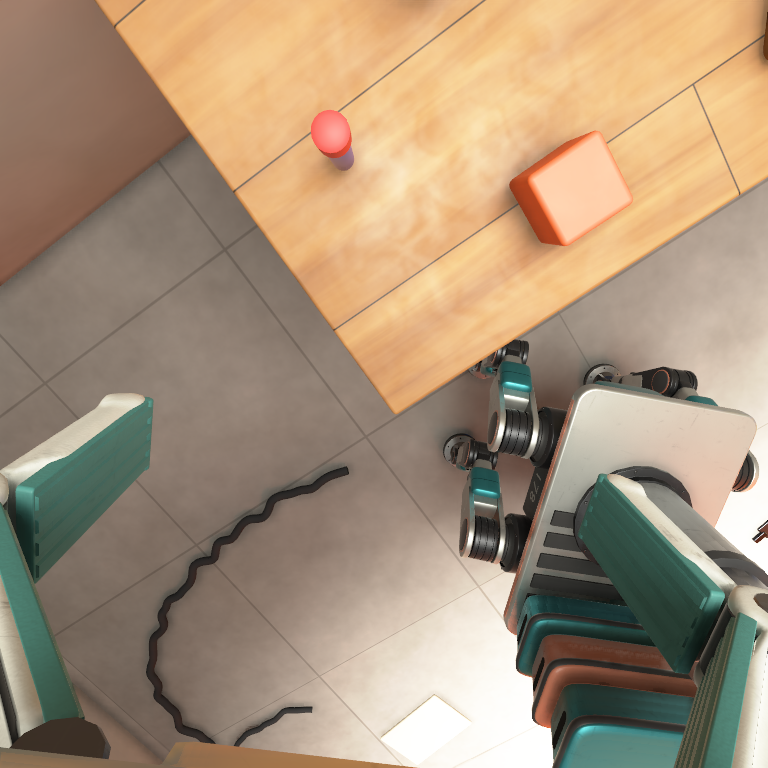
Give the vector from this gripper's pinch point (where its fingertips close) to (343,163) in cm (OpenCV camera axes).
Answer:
(-2.7, -18.6, 20.0)

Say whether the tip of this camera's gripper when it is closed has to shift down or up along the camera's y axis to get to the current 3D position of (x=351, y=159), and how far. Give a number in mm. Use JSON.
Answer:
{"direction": "up", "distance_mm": 195}

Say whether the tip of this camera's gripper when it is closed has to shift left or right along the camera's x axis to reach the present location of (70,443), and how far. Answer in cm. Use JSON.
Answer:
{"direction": "left", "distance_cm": 7.2}

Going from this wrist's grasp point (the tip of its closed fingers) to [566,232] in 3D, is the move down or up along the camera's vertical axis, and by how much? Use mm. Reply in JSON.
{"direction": "up", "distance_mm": 140}

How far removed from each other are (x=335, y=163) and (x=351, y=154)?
0.043ft

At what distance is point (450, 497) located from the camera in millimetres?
1478

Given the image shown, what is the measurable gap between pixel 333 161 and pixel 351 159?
0.031m

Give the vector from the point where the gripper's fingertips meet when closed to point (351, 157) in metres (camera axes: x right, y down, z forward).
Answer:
(-0.022, -0.194, 0.209)

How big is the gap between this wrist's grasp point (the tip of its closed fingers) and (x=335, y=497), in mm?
1338

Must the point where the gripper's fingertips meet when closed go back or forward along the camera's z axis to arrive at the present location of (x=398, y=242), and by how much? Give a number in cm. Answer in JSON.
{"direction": "forward", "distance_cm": 26.9}

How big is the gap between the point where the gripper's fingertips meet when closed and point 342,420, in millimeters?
1235

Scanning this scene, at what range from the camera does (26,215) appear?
3.297 feet

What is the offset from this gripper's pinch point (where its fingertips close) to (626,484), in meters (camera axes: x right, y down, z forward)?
(0.079, 0.004, -0.007)

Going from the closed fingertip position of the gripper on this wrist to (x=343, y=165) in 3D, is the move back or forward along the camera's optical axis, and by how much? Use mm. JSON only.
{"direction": "forward", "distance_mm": 212}

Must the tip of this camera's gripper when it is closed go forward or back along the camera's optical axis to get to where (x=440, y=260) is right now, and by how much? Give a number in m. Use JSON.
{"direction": "forward", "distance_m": 0.275}

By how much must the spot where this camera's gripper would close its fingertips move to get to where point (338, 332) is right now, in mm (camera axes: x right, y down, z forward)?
(-38, -74, 292)

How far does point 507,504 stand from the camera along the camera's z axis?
1.489 m

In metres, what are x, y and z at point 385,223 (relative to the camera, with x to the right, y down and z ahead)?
(0.001, -0.135, 0.435)

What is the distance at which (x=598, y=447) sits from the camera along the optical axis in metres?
0.827

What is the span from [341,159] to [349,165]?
5.9 centimetres
